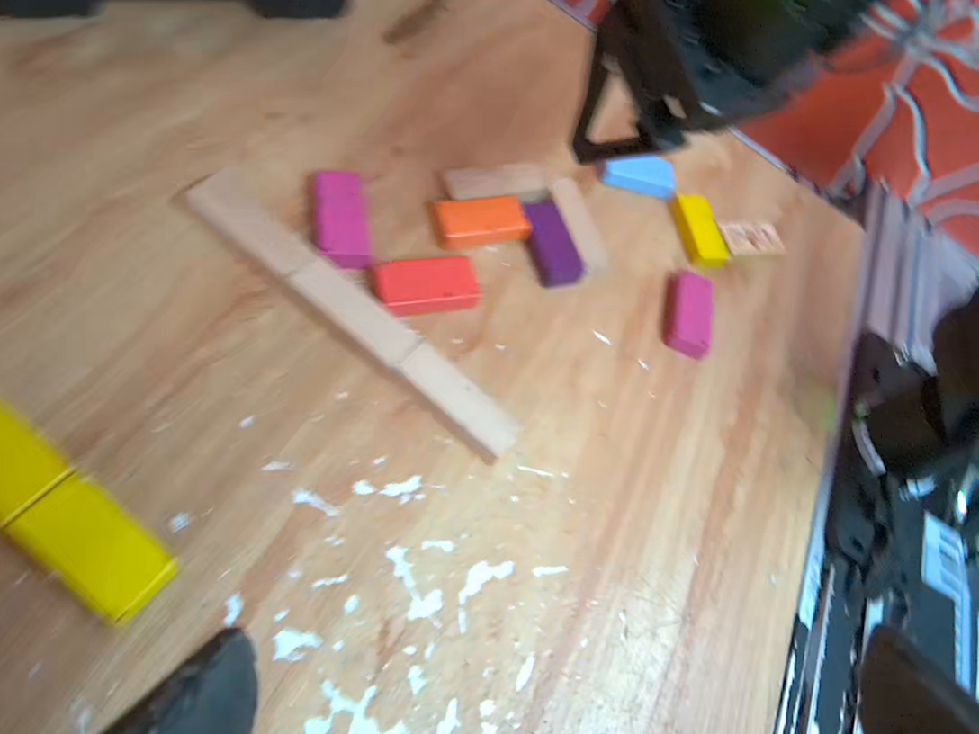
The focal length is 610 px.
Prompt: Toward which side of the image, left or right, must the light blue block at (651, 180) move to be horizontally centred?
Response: Left

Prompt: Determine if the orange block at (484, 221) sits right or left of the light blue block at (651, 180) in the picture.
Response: Left

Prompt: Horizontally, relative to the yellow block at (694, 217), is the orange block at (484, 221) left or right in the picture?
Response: Left

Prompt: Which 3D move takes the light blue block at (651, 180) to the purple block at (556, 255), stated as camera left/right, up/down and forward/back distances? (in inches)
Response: 3.1 inches left, 2.6 inches down, 3.2 inches back

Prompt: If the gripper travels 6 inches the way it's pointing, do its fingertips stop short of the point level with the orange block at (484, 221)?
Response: Yes

